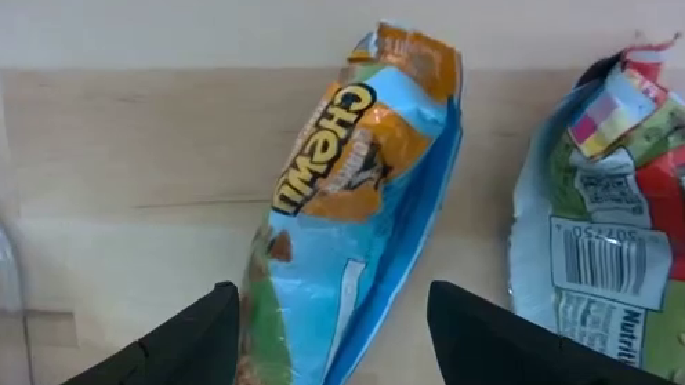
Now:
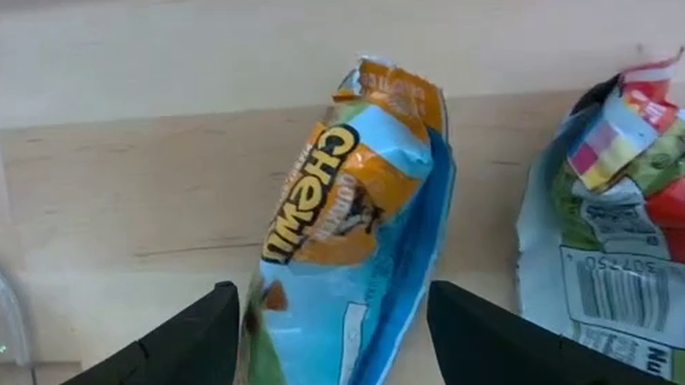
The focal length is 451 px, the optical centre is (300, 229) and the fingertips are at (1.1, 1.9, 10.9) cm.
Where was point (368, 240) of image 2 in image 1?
[373, 198]
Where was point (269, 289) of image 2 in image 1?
[277, 239]
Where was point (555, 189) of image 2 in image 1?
[553, 160]
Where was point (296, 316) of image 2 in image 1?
[299, 268]
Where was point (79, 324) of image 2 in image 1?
[75, 274]
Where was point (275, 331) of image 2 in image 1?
[279, 281]
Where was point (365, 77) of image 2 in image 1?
[381, 41]
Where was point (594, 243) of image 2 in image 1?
[583, 213]
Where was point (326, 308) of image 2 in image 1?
[327, 263]
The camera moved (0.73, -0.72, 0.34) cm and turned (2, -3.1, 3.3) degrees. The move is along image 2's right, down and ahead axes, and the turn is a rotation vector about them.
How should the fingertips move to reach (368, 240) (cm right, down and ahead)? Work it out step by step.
Same point in image 1: (373, 198)
Lens distortion: small
Corrected for the turn = (373, 198) rotated by (-2, 3.1, -3.3) degrees = (397, 209)
Parallax in y = 209 − 240 = -31 px
Pixels from centre = 209 − 229 = -20 px
Depth = (focal length × move down − pixels from centre × move ahead) / parallax = (451 × (-0.72) − (-20) × 0.34) / (-31) = (-324.72 − (-6.8)) / (-31) = -317.92 / (-31) = 10.3 cm
Right of the camera = (x − centre x) × depth / focal length = (368 − 300) × 10.3 / 451 = 1.6 cm
Down from the camera = (y − centre y) × depth / focal length = (240 − 229) × 10.3 / 451 = 0.3 cm
From the fingertips = (right, down, depth) − fingertips = (1.6, 0.3, 10.3) − (1.1, 1.9, 10.9) = (0.5, -1.6, -0.6) cm
Is that point where the fingertips would close? maybe
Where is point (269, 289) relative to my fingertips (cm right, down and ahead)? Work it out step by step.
Same point in image 1: (277, 239)
Lens distortion: small
Corrected for the turn = (277, 239) rotated by (-2, 3.1, -3.3) degrees = (302, 255)
Parallax in y = 255 − 289 = -34 px
Pixels from centre = 255 − 229 = 26 px
Depth = (focal length × move down − pixels from centre × move ahead) / parallax = (451 × (-0.72) − 26 × 0.34) / (-34) = (-324.72 − 8.84) / (-34) = -333.56 / (-34) = 9.8 cm
Right of the camera = (x − centre x) × depth / focal length = (269 − 300) × 9.8 / 451 = -0.7 cm
Down from the camera = (y − centre y) × depth / focal length = (289 − 229) × 9.8 / 451 = 1.3 cm
From the fingertips = (right, down, depth) − fingertips = (-0.7, 1.3, 9.8) − (1.1, 1.9, 10.9) = (-1.8, -0.6, -1.1) cm
Is that point where the fingertips would close? yes
